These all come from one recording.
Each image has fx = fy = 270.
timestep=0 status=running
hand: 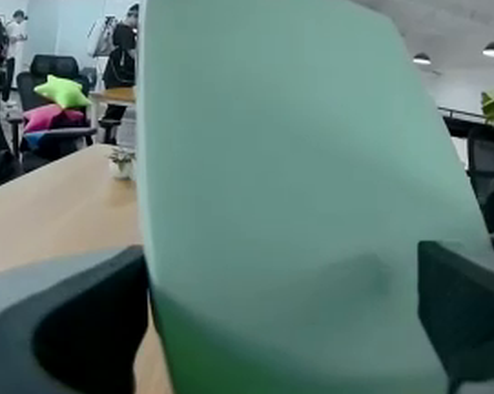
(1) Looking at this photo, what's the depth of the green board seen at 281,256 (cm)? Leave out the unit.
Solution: 10.7
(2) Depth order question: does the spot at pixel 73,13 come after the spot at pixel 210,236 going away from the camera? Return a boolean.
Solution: true
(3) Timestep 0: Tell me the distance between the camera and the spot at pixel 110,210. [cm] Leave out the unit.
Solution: 56.8
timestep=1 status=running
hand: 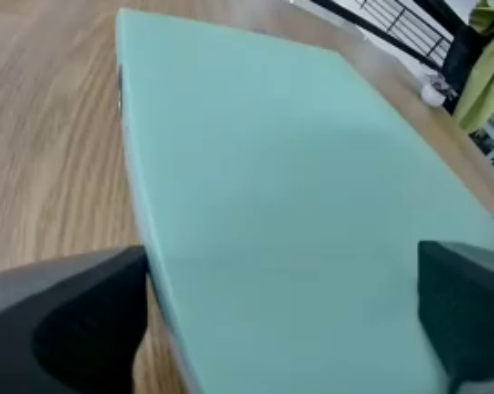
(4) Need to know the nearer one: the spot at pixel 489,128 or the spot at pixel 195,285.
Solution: spot at pixel 195,285
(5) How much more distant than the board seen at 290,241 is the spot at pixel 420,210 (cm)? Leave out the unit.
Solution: 2.4
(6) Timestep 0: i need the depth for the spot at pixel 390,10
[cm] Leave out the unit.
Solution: 469.8
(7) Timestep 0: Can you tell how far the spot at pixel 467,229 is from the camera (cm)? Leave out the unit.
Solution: 14.1
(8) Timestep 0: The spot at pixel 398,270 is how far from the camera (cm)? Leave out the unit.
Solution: 11.9
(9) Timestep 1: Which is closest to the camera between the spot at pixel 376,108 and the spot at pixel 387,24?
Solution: spot at pixel 376,108
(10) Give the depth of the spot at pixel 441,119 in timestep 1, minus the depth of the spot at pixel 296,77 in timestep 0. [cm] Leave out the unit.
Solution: 41.9
